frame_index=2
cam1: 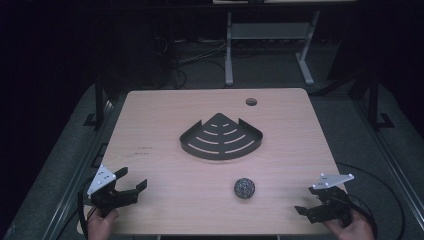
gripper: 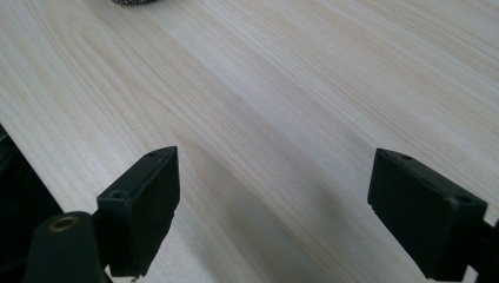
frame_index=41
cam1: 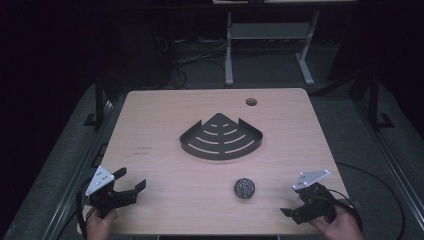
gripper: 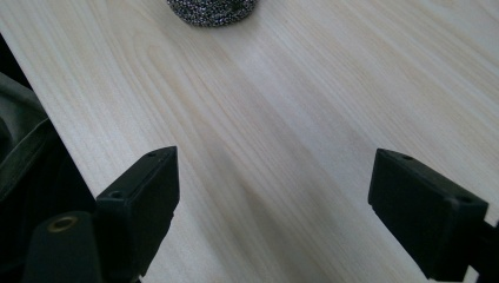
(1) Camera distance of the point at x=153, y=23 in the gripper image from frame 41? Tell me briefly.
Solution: About 16.1 cm.
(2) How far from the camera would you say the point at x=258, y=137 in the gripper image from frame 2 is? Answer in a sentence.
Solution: The depth is 13.6 cm.
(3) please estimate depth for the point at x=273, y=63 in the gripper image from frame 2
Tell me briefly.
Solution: Around 14.9 cm.
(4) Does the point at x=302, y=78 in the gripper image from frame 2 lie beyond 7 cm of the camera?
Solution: yep
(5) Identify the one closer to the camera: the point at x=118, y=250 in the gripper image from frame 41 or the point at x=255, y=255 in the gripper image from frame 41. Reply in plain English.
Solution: The point at x=118, y=250 in the gripper image from frame 41, it seems.
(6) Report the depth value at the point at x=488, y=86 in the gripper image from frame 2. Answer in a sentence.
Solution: I'd say 13.8 cm.
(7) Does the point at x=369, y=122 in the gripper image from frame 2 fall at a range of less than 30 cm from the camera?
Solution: yep
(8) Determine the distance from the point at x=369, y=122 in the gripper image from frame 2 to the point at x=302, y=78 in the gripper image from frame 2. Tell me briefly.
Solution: About 4.4 cm, straight-line.
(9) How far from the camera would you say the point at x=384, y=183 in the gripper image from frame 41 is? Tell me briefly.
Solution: 8.8 cm, roughly.
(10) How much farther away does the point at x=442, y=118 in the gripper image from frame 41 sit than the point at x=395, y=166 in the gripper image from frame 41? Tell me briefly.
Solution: 5.9 cm farther.
